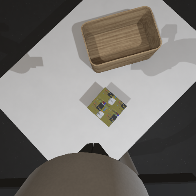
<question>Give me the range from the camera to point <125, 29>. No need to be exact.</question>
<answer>450 millimetres</answer>
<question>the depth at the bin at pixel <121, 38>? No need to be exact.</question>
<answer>449 millimetres</answer>
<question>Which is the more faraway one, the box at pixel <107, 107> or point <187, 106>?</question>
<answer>Point <187, 106></answer>
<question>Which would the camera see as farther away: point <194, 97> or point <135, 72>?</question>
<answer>Point <194, 97></answer>
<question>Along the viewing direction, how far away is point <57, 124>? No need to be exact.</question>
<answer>450 millimetres</answer>
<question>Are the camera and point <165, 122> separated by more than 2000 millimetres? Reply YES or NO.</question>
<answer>NO</answer>
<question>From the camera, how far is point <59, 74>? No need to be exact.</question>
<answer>460 millimetres</answer>
